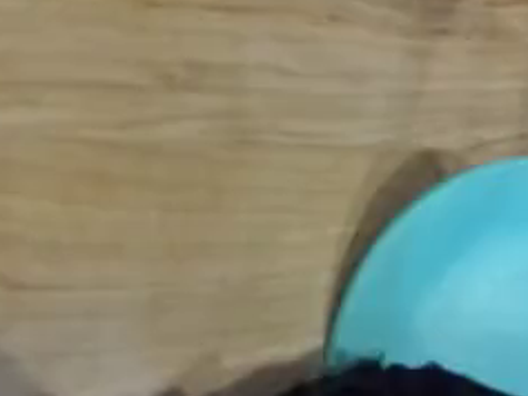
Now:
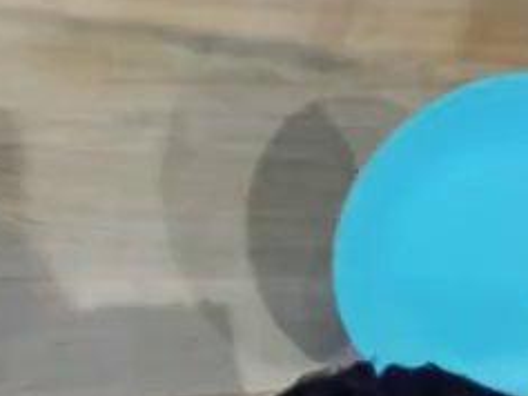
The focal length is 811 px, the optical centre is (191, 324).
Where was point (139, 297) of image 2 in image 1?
out of view
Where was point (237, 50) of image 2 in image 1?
out of view
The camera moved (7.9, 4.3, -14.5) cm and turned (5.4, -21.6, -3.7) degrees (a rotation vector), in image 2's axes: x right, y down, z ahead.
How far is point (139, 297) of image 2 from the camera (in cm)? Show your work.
Same point in image 1: out of view, so can't triangulate
Depth: about 30.1 cm
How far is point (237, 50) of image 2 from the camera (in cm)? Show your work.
Same point in image 1: out of view, so can't triangulate
Depth: about 30.5 cm
